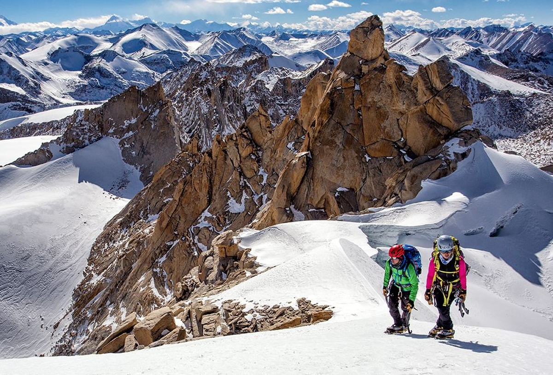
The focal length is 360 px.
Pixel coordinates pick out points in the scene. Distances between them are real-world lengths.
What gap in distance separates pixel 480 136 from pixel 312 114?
46.7 feet

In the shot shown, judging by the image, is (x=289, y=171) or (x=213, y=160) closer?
(x=289, y=171)

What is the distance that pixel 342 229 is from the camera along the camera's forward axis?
703 inches

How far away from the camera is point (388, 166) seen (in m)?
24.6

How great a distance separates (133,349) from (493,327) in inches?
404

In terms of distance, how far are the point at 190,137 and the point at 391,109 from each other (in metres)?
55.0

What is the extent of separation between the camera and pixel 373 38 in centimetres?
2808

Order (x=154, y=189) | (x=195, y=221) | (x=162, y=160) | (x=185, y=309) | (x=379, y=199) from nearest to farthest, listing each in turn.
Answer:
(x=185, y=309) < (x=379, y=199) < (x=195, y=221) < (x=154, y=189) < (x=162, y=160)

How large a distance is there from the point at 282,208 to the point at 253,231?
6167 millimetres

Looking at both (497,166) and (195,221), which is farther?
(195,221)

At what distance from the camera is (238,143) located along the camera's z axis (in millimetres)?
37875

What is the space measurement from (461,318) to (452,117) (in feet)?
50.2

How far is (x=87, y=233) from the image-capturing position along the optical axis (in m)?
47.8

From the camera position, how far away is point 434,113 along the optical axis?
23.1 metres

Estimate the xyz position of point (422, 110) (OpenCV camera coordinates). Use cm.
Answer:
(953, -506, 2366)

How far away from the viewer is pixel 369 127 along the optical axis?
85.8 ft

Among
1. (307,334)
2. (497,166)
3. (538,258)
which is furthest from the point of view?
(497,166)

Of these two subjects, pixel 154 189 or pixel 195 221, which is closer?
pixel 195 221

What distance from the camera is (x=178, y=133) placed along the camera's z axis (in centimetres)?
7125

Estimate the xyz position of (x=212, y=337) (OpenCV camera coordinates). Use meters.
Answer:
(-1.62, 3.82, 9.20)

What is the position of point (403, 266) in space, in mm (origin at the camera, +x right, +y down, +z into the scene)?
(2699, 1679, 7668)

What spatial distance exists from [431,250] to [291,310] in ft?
23.4

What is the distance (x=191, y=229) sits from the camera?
34.2 metres
